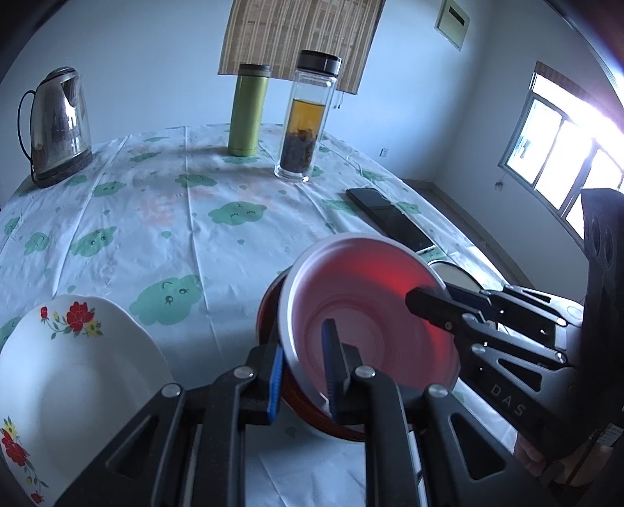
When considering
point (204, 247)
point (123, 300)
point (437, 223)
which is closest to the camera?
point (123, 300)

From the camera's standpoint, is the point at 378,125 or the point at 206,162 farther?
the point at 378,125

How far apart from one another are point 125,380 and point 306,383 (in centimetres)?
11.6

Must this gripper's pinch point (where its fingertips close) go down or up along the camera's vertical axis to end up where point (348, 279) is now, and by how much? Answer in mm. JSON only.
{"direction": "up", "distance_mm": 26}

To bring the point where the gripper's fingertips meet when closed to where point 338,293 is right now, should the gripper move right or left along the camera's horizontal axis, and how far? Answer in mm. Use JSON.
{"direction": "right", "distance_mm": 24}

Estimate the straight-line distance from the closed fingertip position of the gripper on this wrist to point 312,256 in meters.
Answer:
0.041

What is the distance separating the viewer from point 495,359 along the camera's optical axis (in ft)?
0.244

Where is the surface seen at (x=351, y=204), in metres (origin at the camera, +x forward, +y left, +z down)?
(0.366, -0.074, -0.098)

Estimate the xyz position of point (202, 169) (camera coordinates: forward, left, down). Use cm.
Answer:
(34.8, 17.1, -16.2)

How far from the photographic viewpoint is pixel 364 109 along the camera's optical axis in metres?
1.808

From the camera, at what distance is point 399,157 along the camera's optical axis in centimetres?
240.9

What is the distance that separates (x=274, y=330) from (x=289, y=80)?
1.931m

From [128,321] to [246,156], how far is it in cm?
39.1

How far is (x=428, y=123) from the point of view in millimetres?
2160

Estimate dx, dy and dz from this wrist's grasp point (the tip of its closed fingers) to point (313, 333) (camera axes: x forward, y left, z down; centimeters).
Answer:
(3.0, -0.6, 1.1)

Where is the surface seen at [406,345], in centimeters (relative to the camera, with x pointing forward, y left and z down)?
(15.5, -7.3, 5.7)

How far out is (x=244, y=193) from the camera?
1.044 feet

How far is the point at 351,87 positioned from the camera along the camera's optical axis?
1598 millimetres

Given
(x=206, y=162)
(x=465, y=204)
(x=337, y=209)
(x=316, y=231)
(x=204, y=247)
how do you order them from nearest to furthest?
(x=204, y=247)
(x=316, y=231)
(x=337, y=209)
(x=206, y=162)
(x=465, y=204)

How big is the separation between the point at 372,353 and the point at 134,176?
41.9cm

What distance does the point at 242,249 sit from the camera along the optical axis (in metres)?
0.243

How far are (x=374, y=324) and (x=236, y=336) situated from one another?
0.347 ft

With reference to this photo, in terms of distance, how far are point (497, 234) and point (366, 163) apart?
9.541ft

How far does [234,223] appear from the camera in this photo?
0.270 meters

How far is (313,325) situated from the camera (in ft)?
0.532

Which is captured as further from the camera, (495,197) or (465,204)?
(465,204)

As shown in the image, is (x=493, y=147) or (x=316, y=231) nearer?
(x=316, y=231)
